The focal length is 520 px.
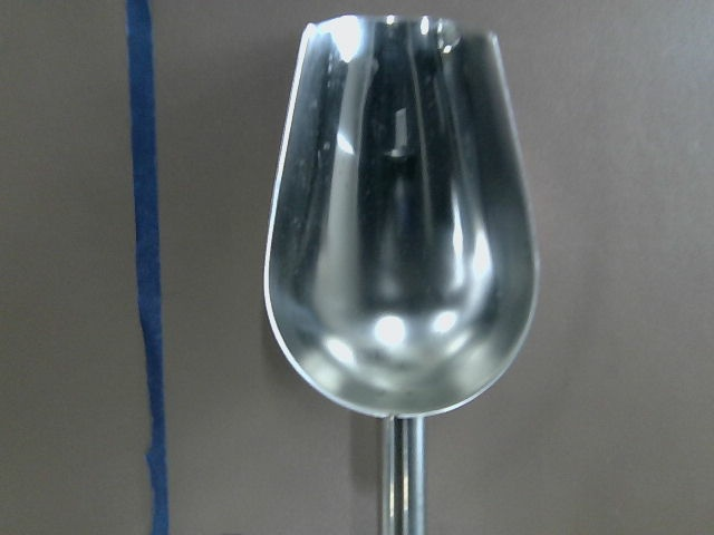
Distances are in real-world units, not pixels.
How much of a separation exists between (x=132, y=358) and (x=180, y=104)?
0.109 m

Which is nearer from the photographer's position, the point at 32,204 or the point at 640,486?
the point at 32,204

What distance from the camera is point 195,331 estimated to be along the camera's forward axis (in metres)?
0.223

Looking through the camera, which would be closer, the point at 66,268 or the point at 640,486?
the point at 66,268

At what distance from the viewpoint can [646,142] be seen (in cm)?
22.3

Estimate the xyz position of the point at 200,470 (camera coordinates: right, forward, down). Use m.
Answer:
(-0.072, 0.234, 0.093)

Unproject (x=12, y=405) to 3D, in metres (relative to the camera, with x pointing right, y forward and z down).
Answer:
(-0.150, 0.223, 0.060)

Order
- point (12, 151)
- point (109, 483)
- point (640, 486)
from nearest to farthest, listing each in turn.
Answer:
point (12, 151)
point (109, 483)
point (640, 486)

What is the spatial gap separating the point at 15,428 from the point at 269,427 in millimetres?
110

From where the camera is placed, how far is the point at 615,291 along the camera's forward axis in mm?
234

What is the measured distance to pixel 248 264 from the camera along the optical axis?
22.0cm

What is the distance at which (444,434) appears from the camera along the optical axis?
240 mm

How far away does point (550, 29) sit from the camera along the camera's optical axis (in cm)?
21.1

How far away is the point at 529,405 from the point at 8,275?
0.770 ft

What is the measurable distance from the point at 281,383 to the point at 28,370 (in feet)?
0.354

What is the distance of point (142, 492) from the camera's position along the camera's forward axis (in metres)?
0.234

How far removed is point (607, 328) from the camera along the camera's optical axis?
237mm

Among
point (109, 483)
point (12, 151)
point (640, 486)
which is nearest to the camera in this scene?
point (12, 151)

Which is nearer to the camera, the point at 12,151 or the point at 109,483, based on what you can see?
the point at 12,151

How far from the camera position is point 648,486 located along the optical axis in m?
0.254

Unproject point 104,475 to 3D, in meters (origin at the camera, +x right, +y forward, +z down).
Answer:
(-0.114, 0.231, 0.094)

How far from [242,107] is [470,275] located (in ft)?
0.370

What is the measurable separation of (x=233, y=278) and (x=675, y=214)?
0.197 m
